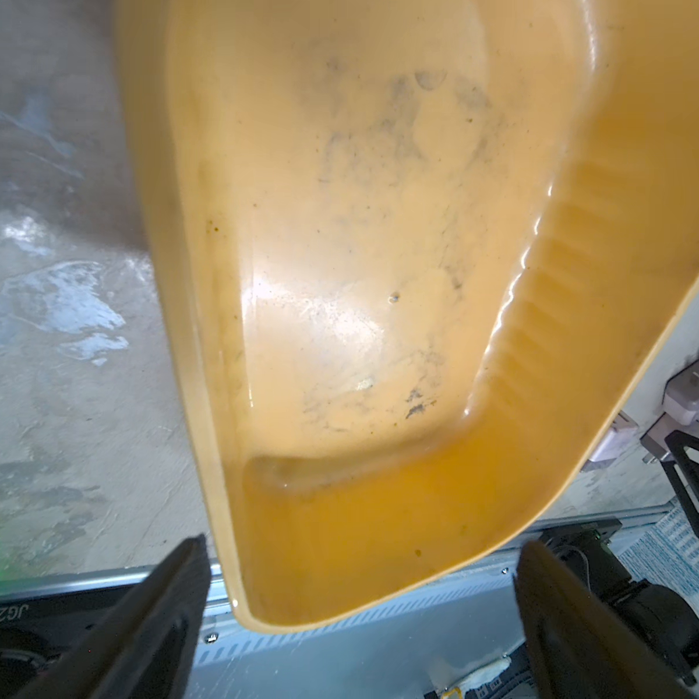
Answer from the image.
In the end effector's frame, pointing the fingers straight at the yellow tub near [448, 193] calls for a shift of 2.9 cm to the right and 6.8 cm up.
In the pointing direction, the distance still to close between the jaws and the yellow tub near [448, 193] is 9.3 cm.
